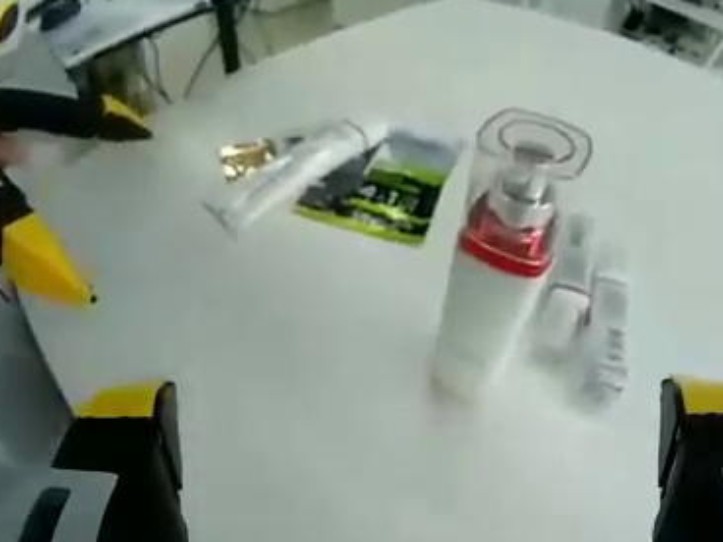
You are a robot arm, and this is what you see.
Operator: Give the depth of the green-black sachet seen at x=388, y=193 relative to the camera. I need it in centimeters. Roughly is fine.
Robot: 36 cm.
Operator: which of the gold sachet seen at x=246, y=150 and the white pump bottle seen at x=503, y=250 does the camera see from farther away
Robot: The gold sachet.
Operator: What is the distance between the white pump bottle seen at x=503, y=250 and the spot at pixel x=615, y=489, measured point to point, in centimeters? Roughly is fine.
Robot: 17 cm.
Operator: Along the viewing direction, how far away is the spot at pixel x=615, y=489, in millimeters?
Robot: 188 mm.
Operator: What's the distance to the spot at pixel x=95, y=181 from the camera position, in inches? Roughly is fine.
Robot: 16 in.
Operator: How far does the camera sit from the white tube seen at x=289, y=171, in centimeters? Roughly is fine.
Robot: 36 cm.
